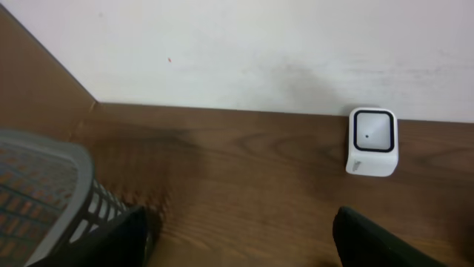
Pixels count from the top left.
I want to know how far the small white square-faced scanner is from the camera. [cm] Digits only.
45.8

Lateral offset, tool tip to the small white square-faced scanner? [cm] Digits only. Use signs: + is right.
25.7

